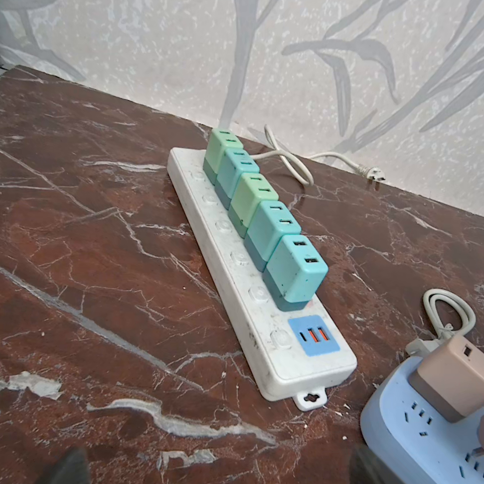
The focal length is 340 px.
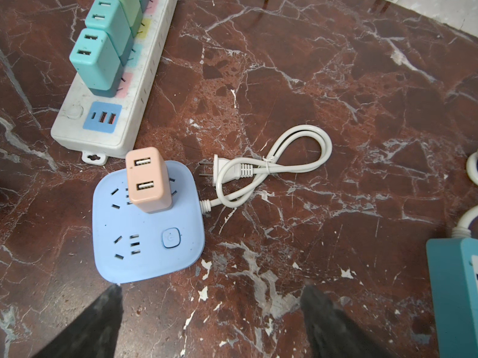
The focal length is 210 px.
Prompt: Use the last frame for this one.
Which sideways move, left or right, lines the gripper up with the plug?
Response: left

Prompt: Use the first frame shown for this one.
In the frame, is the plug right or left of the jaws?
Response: right

